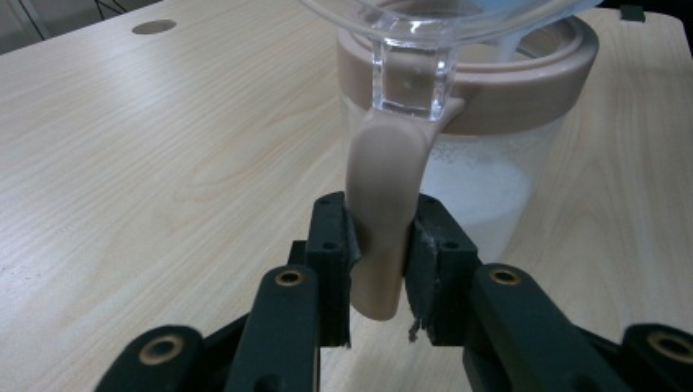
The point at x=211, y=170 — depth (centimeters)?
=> 21.4
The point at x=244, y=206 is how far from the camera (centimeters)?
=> 19.0
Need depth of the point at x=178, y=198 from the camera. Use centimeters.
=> 19.7
